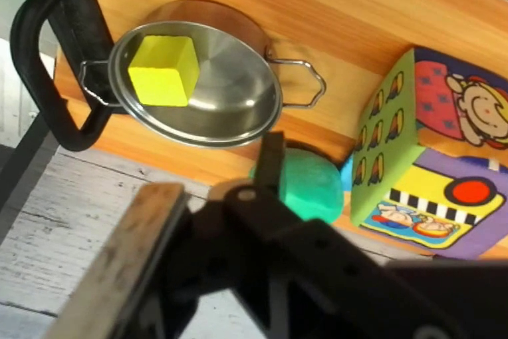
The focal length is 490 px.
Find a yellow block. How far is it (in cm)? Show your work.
Location: (163, 71)
Edge pixels: (128, 71), (199, 71)
Span in the image = 199 − 128 = 71 px
Physical span ≈ 3.9 cm
Depth = focal length × physical span / span in the image = 490 × 3.9 / 71 = 26.9 cm
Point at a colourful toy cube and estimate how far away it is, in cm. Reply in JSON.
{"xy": [445, 118], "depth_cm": 23.9}
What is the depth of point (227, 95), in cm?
31.8
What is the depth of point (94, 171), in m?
0.366
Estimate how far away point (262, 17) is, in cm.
27.3
